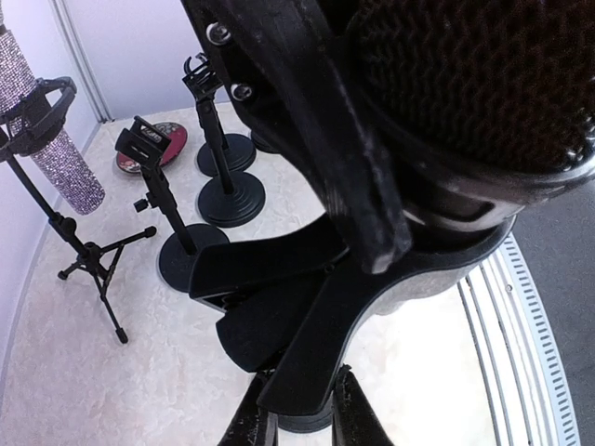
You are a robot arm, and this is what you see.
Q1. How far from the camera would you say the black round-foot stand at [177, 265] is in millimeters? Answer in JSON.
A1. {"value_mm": 444}

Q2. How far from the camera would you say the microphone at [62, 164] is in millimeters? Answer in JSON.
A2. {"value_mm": 226}

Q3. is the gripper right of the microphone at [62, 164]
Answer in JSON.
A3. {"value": true}

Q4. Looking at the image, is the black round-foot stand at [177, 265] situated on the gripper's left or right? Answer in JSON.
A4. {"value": "left"}

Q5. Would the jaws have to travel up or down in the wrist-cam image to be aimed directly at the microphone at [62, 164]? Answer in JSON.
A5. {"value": "up"}

